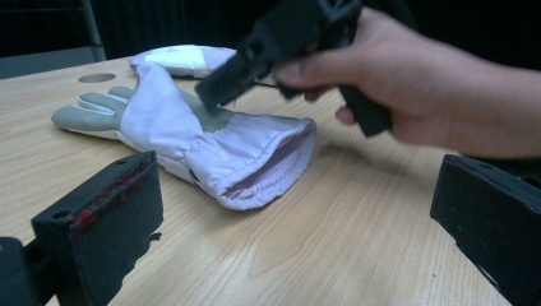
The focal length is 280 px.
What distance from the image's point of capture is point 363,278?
14.7cm

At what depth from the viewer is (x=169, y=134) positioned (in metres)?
0.205

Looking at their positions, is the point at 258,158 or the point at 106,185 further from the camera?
the point at 258,158

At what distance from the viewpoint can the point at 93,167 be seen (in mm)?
223

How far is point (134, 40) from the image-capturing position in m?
1.411

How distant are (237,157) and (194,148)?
0.031 metres

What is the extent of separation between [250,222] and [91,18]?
1.743 metres

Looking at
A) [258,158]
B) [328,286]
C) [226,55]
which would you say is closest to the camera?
[328,286]

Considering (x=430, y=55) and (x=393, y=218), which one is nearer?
(x=430, y=55)

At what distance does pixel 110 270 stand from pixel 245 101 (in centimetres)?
30.6

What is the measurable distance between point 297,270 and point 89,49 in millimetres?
1836

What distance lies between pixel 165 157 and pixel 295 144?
0.098 metres

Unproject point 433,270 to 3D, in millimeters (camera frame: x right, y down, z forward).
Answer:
(90, 65, 152)

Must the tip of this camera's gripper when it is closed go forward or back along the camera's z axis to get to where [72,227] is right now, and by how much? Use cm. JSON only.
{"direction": "back", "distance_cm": 6.0}

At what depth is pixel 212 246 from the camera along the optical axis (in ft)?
0.530

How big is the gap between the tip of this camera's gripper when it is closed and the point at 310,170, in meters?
0.120

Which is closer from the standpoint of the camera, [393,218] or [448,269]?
[448,269]

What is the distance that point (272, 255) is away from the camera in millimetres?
158

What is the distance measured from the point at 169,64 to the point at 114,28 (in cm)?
133.3

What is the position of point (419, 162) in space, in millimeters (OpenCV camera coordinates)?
(132, 8, 245)

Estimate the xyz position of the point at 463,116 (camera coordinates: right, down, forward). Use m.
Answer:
(0.116, -0.022, 0.166)

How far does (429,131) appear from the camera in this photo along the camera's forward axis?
182 mm

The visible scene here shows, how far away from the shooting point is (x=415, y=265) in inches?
6.09

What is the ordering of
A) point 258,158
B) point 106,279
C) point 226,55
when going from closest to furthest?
1. point 106,279
2. point 258,158
3. point 226,55

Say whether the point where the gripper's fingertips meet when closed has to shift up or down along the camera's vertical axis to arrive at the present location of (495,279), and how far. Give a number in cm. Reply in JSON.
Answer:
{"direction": "down", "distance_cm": 2.5}

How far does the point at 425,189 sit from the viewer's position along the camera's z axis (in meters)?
0.213

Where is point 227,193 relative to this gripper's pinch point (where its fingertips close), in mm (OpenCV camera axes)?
(-36, 17, 56)
